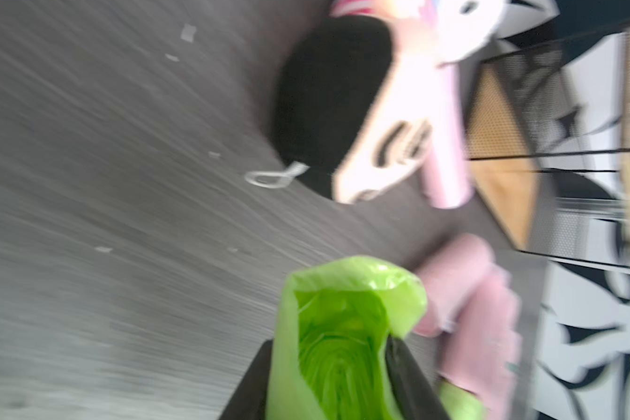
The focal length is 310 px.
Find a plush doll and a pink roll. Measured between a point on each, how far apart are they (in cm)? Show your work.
Plush doll: pixel (367, 106), depth ~ 14.1 cm
Pink roll: pixel (451, 272), depth ~ 32.6 cm
Gap in the image plane ~ 16.4 cm
Depth gap = 32.6 - 14.1 = 18.5 cm
Total distance = sqrt(gap in the image plane**2 + depth gap**2) = sqrt(16.4**2 + 18.5**2) = 24.7 cm
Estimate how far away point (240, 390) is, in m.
0.073
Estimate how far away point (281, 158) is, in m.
0.185
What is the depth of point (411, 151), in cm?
16.6
